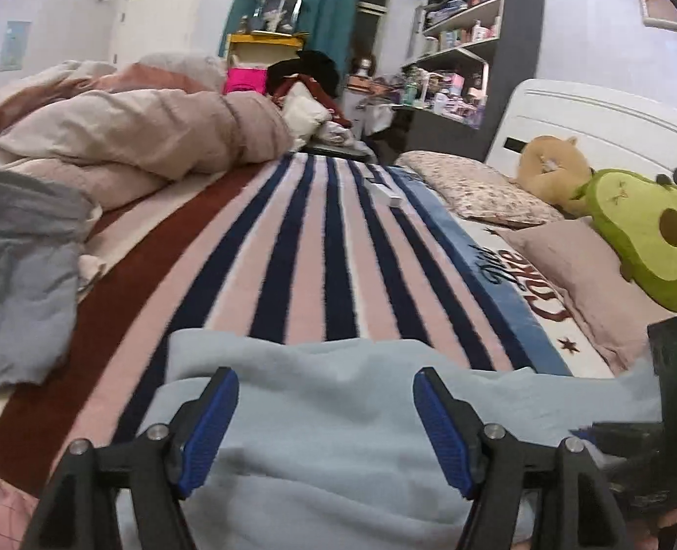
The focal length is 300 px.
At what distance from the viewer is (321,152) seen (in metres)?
1.610

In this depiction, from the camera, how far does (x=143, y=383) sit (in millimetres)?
166

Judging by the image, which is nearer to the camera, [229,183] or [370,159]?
[229,183]

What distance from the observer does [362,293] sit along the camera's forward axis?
1.082ft

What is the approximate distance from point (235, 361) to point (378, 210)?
19.73 inches

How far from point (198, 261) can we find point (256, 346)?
0.631 ft

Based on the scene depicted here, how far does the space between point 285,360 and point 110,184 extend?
41.6 cm

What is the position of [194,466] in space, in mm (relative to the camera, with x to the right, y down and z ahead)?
(-39, 52, 62)

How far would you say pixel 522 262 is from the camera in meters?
0.512

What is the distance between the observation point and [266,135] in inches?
26.79

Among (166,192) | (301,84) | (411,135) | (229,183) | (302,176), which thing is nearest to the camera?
(166,192)

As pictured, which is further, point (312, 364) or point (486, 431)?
point (312, 364)

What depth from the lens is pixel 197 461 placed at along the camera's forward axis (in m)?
0.065

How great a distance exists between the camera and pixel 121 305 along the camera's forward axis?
0.729ft

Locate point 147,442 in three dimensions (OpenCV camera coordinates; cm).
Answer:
(-5.2, 4.5, 6.0)

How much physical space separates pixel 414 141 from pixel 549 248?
2.885 ft

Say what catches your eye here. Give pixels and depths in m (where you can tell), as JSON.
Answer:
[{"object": "rumpled duvet", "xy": [133, 134], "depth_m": 0.362}, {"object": "avocado plush", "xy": [647, 237]}, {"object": "pale blue pants", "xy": [329, 452]}, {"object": "grey garment", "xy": [1, 281]}, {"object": "striped blanket", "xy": [309, 256], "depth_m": 0.376}]

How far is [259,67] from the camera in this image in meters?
2.045
